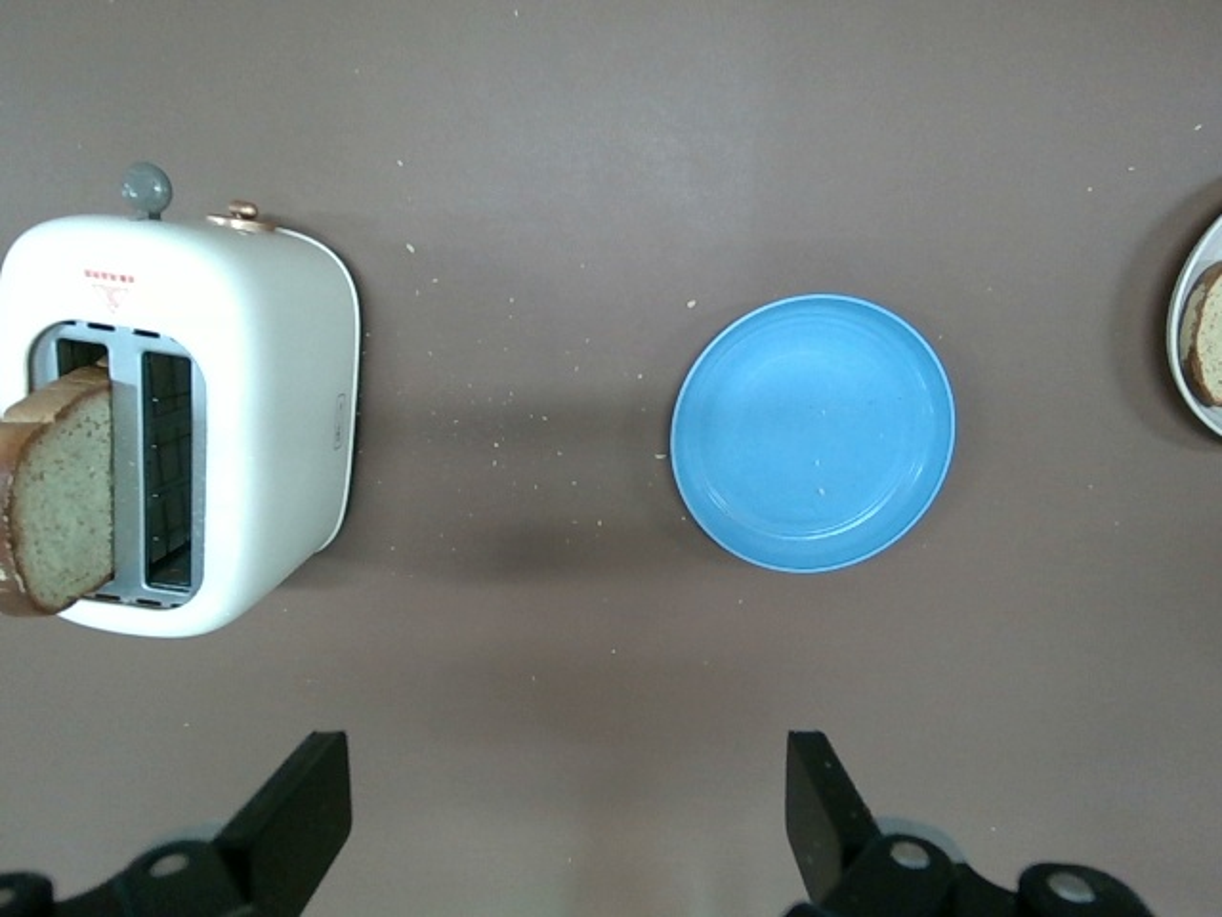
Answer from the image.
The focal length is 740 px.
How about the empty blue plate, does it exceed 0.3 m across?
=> Nope
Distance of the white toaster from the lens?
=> Around 0.383 m
